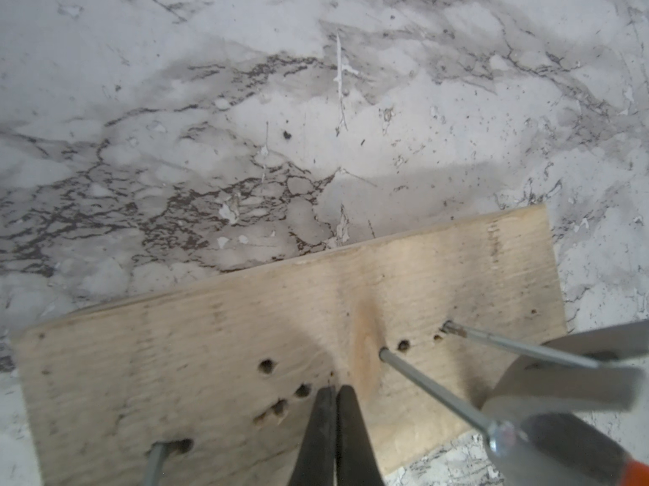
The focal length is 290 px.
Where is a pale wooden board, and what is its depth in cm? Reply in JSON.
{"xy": [136, 372], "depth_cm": 7.9}
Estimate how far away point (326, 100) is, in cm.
14.2
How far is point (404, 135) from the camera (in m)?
0.156
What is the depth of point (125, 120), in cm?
11.5
